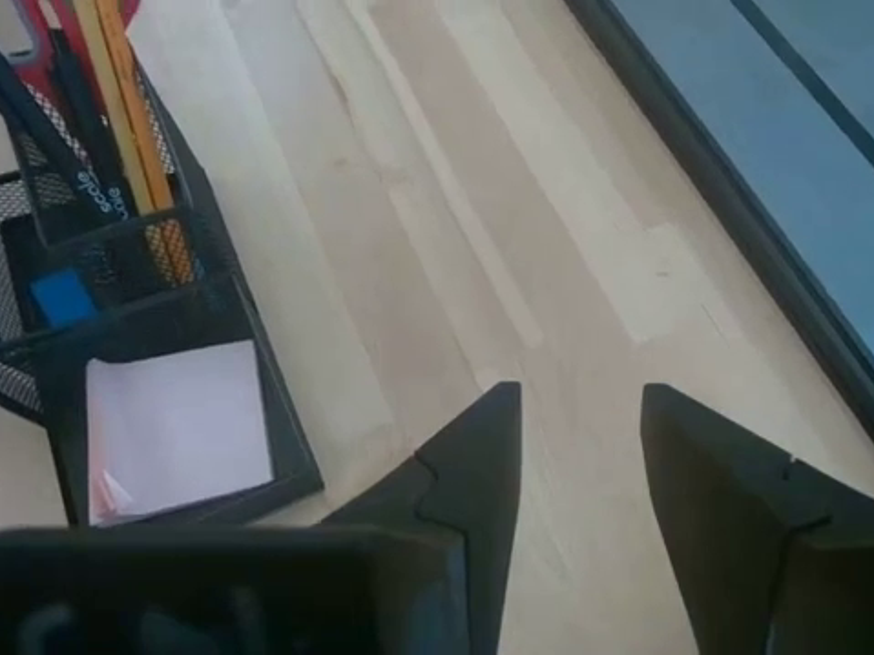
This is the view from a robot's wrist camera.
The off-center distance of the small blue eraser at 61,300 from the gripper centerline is 9.0in left.
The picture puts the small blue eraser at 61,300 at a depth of 10.9in.
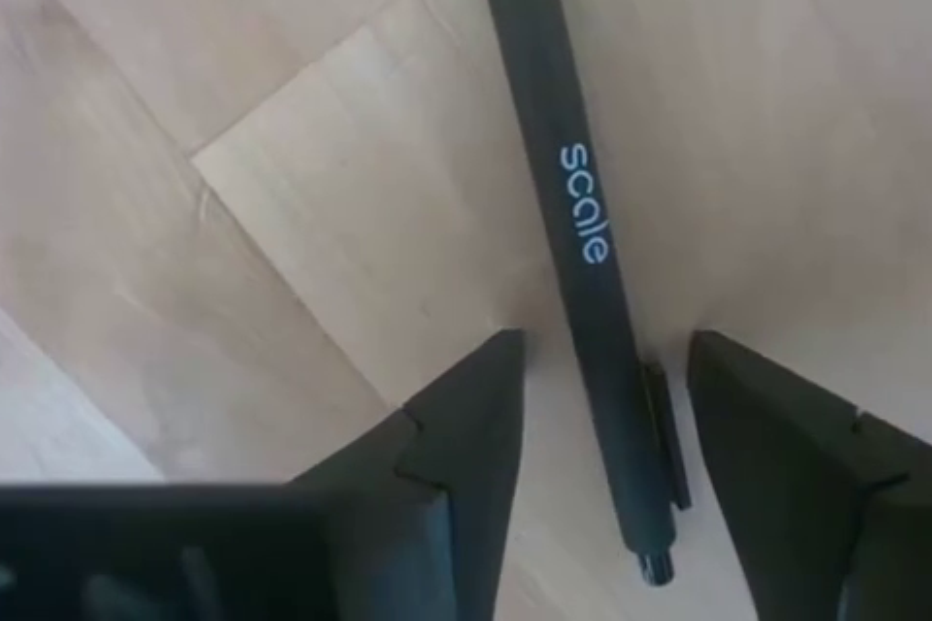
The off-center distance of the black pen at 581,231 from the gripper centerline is 0.2in left.
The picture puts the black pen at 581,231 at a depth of 3.4in.
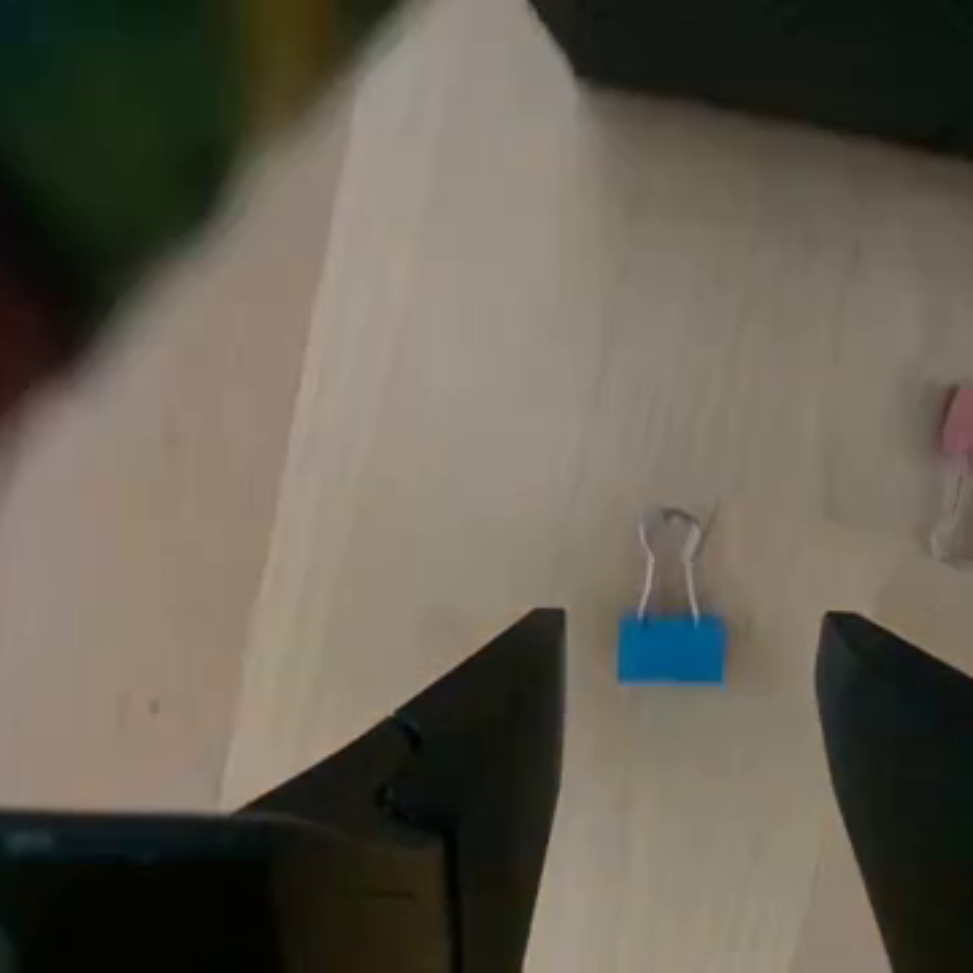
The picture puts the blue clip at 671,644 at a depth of 5.3in.
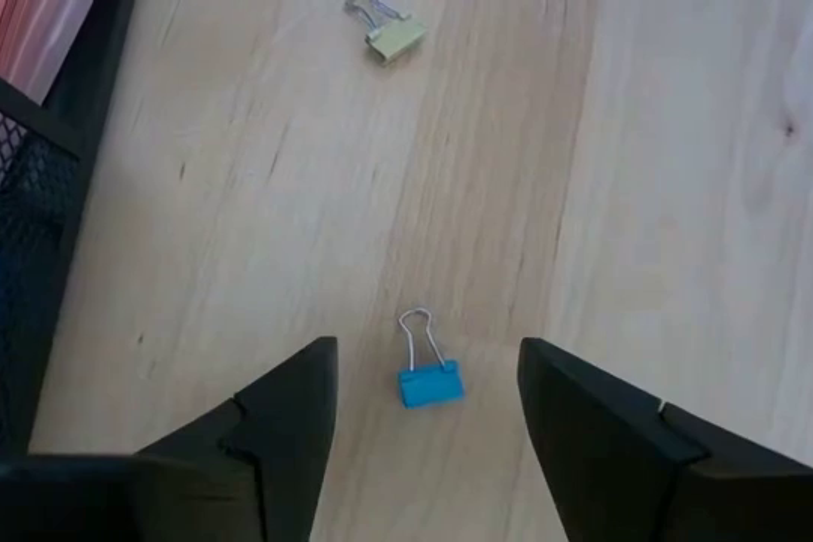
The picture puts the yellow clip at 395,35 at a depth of 5.8in.
